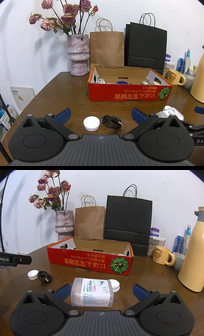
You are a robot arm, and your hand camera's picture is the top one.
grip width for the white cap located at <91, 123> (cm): 4.0
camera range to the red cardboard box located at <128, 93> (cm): 31.5
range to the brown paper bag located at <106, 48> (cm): 53.1
